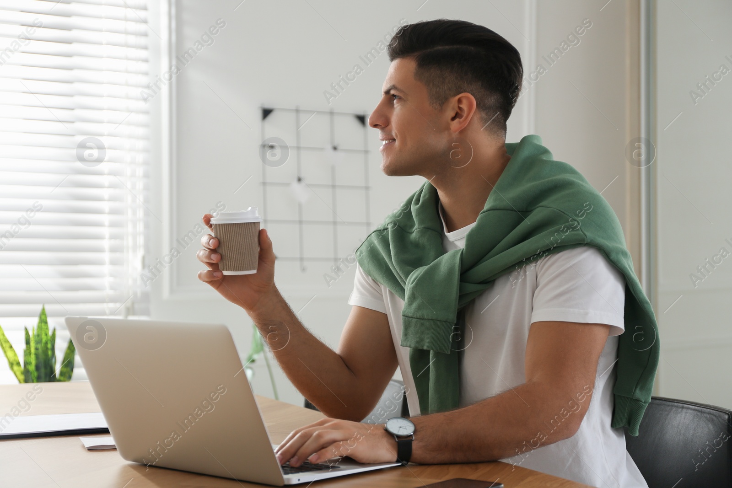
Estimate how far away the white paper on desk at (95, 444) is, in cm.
105.3
